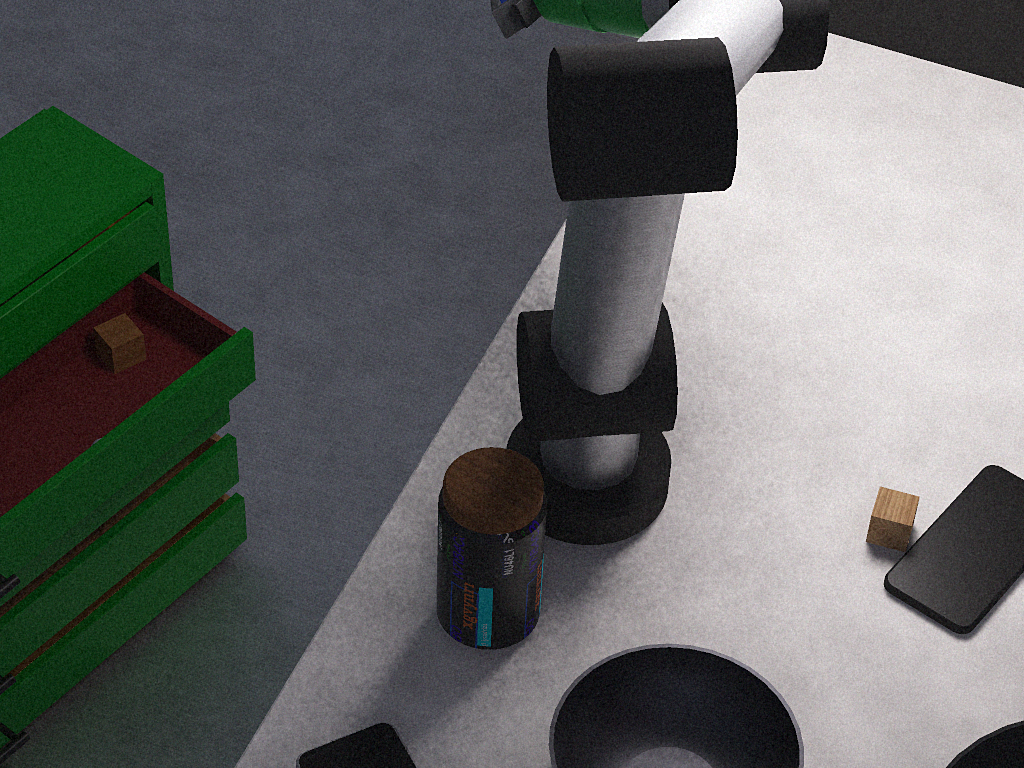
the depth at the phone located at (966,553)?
1.80 m
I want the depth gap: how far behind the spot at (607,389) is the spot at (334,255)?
1.48 m
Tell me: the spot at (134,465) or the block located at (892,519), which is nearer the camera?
the block located at (892,519)
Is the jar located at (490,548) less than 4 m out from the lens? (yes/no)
yes
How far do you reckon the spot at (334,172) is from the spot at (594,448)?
1.59 m
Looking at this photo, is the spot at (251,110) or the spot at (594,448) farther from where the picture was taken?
the spot at (251,110)
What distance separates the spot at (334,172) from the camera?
3.29 m
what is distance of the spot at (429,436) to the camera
2.98 m
